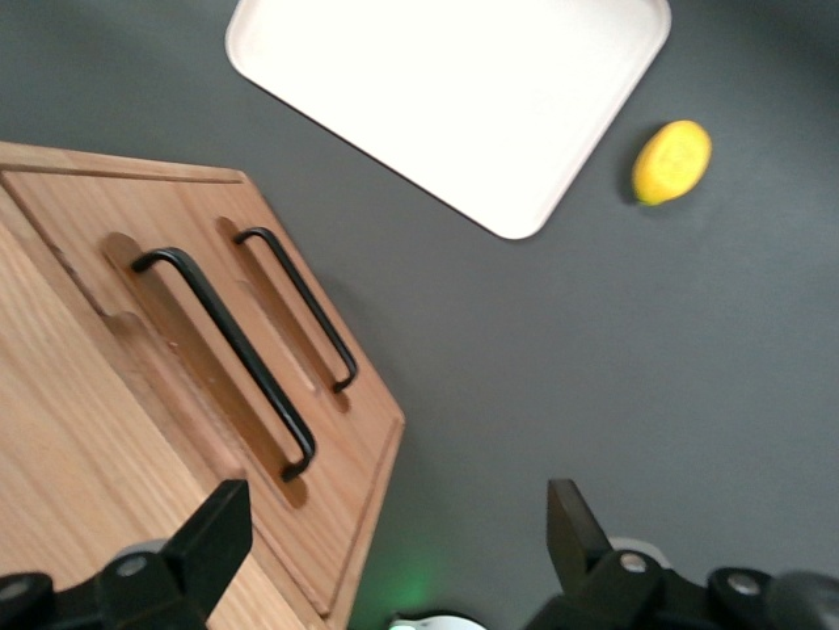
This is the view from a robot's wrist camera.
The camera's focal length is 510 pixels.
Q: how much do we translate the arm in the plane perpendicular to the gripper's axis to target the thin black handle located at (176, 256)
Use centimeters. Answer in a sentence.
A: Move 13.9 cm left and 6.9 cm up to align with the thin black handle located at (176, 256).
Q: Tell me how much farther the gripper must advance to line up with the thin black handle located at (176, 256). Use centimeters. Tell me briefly.
A: Something like 15.2 cm.
